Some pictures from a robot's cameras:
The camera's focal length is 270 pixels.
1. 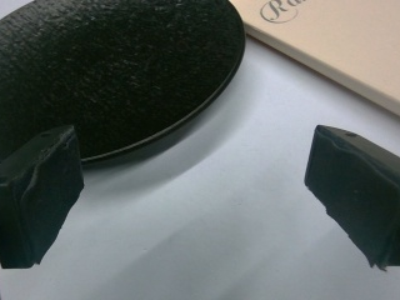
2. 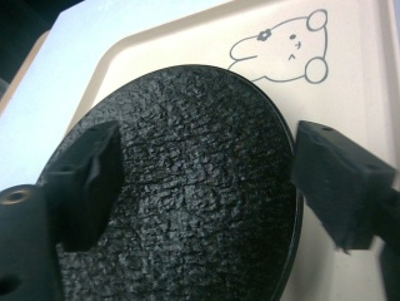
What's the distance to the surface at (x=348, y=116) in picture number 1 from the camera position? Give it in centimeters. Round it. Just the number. 16
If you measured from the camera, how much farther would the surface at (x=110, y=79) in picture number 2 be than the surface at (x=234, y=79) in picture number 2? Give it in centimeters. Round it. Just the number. 11
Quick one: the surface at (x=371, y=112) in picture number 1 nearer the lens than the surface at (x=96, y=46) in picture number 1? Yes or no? yes
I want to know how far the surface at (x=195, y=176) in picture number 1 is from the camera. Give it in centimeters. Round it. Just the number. 14
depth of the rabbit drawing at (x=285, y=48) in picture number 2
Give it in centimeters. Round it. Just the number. 20
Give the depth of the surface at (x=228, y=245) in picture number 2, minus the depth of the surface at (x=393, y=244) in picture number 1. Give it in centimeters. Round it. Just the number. 7
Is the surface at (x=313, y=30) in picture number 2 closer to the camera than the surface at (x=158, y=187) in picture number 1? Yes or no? no
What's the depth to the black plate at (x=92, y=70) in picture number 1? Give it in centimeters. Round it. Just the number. 18
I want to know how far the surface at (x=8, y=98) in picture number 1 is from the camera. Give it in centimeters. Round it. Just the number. 17
